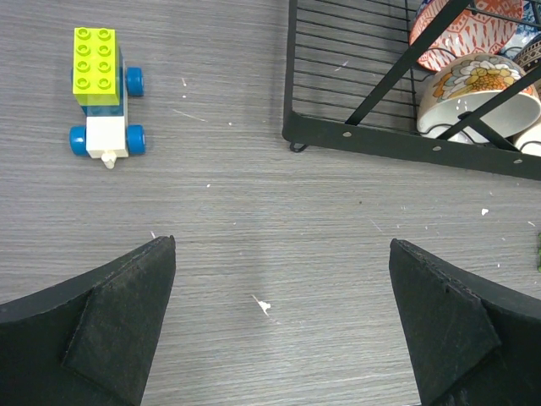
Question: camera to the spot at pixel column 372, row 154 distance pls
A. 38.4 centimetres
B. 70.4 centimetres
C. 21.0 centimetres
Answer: A

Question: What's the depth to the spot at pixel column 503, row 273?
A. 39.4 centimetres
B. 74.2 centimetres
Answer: A

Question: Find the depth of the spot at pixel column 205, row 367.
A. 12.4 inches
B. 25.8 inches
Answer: A

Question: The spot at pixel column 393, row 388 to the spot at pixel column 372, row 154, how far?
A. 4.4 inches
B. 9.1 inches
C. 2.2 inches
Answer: B

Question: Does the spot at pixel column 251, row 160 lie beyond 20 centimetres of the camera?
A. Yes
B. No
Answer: A

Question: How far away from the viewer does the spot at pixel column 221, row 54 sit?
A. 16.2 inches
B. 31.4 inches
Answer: A

